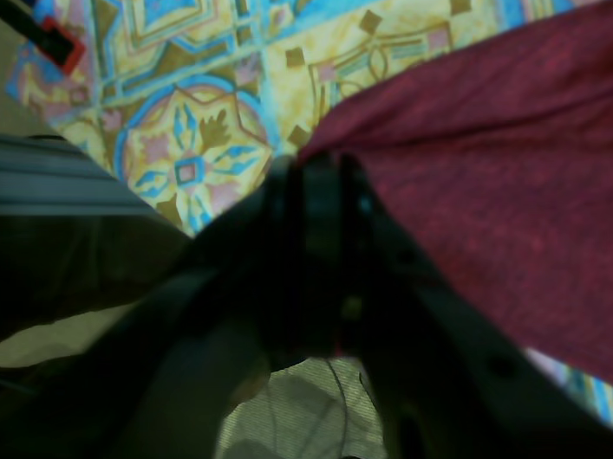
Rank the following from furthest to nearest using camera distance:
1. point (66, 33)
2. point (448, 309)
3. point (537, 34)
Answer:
point (66, 33), point (537, 34), point (448, 309)

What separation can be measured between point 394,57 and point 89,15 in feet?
0.517

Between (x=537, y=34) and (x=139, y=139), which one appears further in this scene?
(x=139, y=139)

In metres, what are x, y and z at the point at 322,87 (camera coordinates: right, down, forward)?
(0.006, -0.058, 0.191)

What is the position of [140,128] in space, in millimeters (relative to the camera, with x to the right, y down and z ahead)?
(-78, -48, 223)

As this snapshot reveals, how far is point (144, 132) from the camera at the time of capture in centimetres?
22.3

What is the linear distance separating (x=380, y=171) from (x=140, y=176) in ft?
0.391

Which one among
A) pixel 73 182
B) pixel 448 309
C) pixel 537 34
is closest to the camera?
pixel 448 309

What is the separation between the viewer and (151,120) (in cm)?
22.1

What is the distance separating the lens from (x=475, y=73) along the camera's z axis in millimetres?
152

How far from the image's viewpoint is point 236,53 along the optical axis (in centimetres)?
20.6

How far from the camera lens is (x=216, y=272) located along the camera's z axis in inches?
3.22

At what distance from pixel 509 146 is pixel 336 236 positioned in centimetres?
8.9

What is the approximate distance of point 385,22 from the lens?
18.2 centimetres

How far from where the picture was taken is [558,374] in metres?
0.148

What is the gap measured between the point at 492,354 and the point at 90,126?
0.744 ft

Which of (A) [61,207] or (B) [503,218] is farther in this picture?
(A) [61,207]

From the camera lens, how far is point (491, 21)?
167mm

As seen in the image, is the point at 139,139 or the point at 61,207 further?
the point at 61,207

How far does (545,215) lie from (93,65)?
0.216 metres

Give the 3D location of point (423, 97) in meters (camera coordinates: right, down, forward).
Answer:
(0.040, -0.045, 0.158)

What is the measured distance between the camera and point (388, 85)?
0.536 feet

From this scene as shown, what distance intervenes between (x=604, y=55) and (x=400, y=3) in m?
0.076
